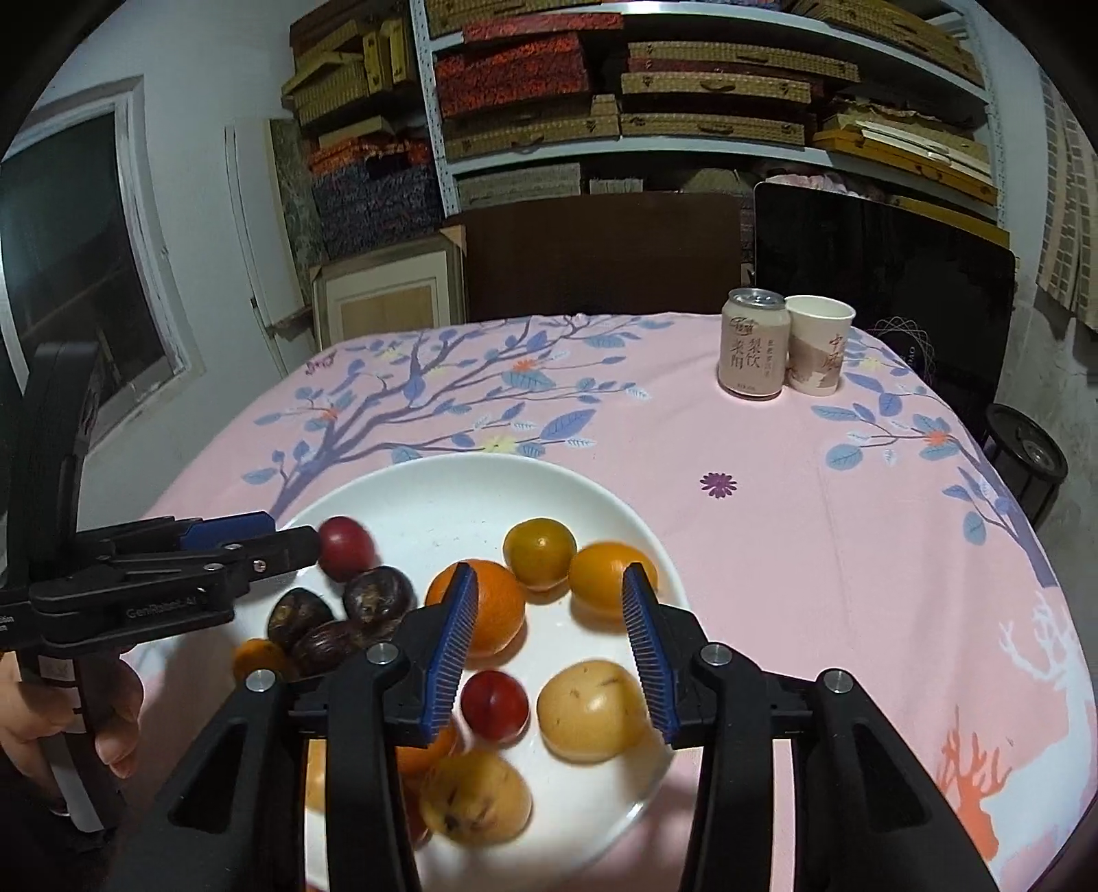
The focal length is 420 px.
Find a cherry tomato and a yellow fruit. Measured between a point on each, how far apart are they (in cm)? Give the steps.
Cherry tomato: pixel (493, 701), depth ≈ 14.5 cm
Yellow fruit: pixel (539, 549), depth ≈ 19.9 cm
Gap across the image ≈ 5.4 cm
Depth gap = 19.9 − 14.5 = 5.4 cm
Distance = √(gap across the image² + depth gap²) = √(5.4² + 5.4²) = 7.6 cm
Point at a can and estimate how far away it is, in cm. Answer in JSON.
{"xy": [753, 317], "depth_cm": 31.1}
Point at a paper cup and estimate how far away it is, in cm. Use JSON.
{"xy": [817, 320], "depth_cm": 29.8}
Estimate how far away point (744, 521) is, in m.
0.24
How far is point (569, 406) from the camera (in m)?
0.37
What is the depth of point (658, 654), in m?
0.07
